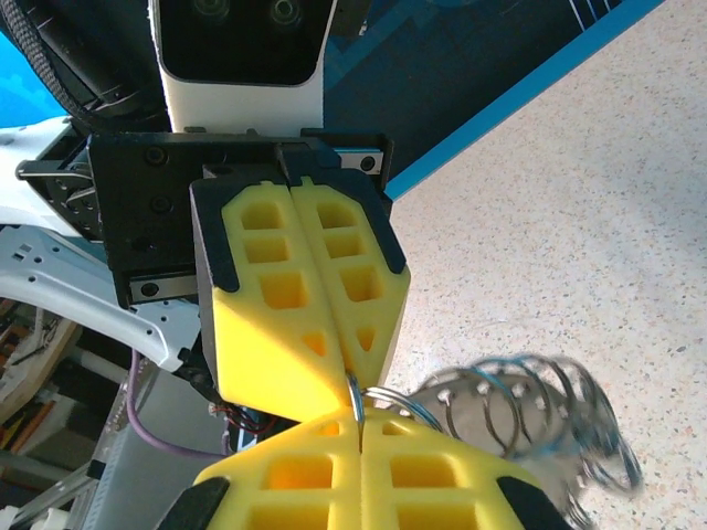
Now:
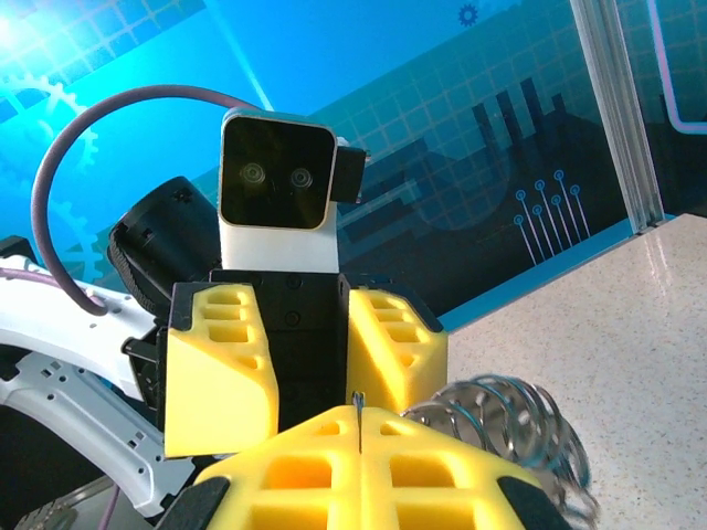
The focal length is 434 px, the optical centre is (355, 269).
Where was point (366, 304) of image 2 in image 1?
moved
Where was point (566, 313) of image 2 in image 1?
[618, 84]
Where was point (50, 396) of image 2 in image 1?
[31, 279]
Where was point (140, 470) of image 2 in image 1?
[149, 332]
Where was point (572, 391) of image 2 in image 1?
[616, 182]
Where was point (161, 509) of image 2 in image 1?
[181, 362]
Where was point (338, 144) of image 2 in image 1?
moved
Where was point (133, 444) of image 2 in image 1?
[134, 310]
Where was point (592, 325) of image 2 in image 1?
[653, 92]
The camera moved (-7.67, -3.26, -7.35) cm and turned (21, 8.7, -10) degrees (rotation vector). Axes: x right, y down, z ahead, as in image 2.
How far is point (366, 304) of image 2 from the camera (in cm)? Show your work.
Match in image 1: it moved, so can't triangulate
Estimated depth ≈ 14.9 cm
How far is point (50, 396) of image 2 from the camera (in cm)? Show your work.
Match in image 1: (31, 279)
Lens distortion: small
Corrected for the turn = (31, 279) rotated by (-21, -8.7, 10) degrees = (-122, 383)
Shift in x = -122 − 50 = -172 px
Pixels from centre = -122 − 355 = -477 px
Depth = (focal length × move right − pixels from centre × move ahead) / shift = (434 × (-7.67) − (-477) × (-7.35)) / (-172) = (-3328.78 − 3505.95) / (-172) = -6834.73 / (-172) = 39.7 cm
